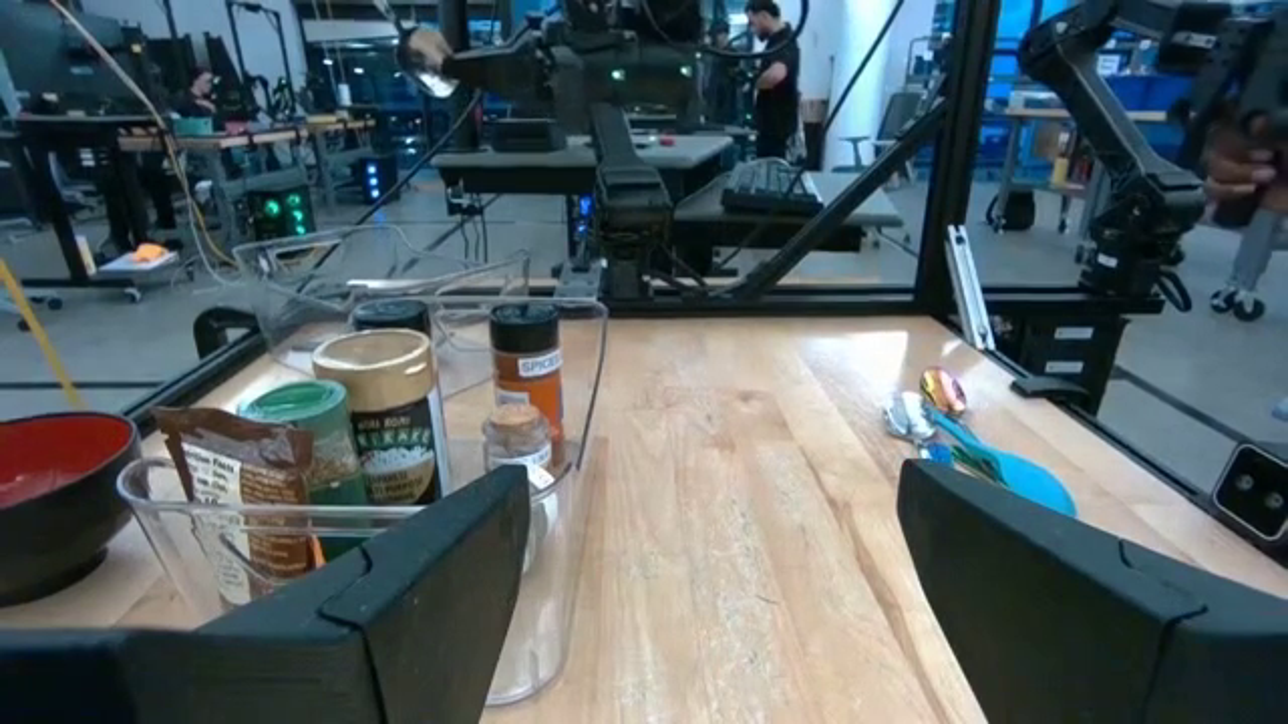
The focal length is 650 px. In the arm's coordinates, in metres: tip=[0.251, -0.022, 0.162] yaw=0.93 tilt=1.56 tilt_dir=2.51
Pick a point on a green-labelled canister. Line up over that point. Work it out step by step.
Green-labelled canister: at (331, 461)
Going straight down, the gripper lands: below the image
Offset right in the image ≈ -0.152 m
Offset up in the image ≈ 0.159 m
Image right, in the arm's axes = (cos(yaw), sin(yaw)) = (cos(0.93), sin(0.93)) = (0.598, 0.802)
Image up, in the arm's axes = (-sin(yaw), cos(yaw)) = (-0.802, 0.598)
Move = offset right × image right + offset up × image up = -0.152 × (0.598, 0.802) + 0.159 × (-0.802, 0.598) = (-0.218, -0.027) m
Goal = tip + move = (0.251, -0.022) + (-0.218, -0.027) = (0.033, -0.049) m
Distance to move = √((-0.218)² + (-0.027)²) = 0.220 m
Lined up before moving (within 0.02 m)? 0.220 ≥ 0.02, so no
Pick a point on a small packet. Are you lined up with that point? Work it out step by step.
Small packet: at (230, 483)
Going straight down, the gripper lands: below the image
Offset right in the image ≈ -0.172 m
Offset up in the image ≈ 0.121 m
Image right, in the arm's axes = (cos(yaw), sin(yaw)) = (cos(0.93), sin(0.93)) = (0.598, 0.802)
Image up, in the arm's axes = (-sin(yaw), cos(yaw)) = (-0.802, 0.598)
Move = offset right × image right + offset up × image up = -0.172 × (0.598, 0.802) + 0.121 × (-0.802, 0.598) = (-0.200, -0.066) m
Goal = tip + move = (0.251, -0.022) + (-0.200, -0.066) = (0.051, -0.088) m
Distance to move = √((-0.200)² + (-0.066)²) = 0.211 m
Lined up (within 0.02 m)? 0.211 ≥ 0.02, so no
